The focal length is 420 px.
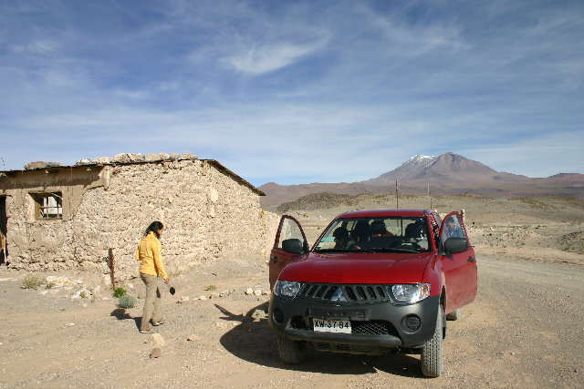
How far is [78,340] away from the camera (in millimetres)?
6047

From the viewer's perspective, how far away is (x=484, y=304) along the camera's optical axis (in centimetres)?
779

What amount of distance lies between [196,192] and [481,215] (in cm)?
4381

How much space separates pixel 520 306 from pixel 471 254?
2.46 meters

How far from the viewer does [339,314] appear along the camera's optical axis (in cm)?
398

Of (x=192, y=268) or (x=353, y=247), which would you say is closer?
(x=353, y=247)

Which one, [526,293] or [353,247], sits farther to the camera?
[526,293]

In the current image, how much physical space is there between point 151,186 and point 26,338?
203 inches

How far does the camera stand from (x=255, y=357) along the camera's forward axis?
5.03 m

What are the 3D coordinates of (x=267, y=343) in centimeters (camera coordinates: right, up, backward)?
(-32, -199, -556)

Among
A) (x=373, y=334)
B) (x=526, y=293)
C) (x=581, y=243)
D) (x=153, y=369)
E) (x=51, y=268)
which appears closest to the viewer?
(x=373, y=334)

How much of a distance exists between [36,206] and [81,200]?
1783 millimetres

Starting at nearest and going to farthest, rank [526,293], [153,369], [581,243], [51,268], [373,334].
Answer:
[373,334] < [153,369] < [526,293] < [51,268] < [581,243]

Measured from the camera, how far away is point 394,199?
66.4 m

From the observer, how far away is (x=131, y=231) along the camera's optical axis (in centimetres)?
1038

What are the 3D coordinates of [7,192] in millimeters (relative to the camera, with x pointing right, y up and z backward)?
(-7541, 48, -11078)

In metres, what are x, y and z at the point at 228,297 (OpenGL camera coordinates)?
(-1.39, -2.26, -9.16)

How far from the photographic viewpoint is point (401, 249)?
4984 mm

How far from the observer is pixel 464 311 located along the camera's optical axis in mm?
7285

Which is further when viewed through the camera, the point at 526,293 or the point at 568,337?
the point at 526,293

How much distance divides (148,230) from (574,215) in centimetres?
5838

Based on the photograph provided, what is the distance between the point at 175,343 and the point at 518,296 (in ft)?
22.5

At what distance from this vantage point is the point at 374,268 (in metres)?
4.22
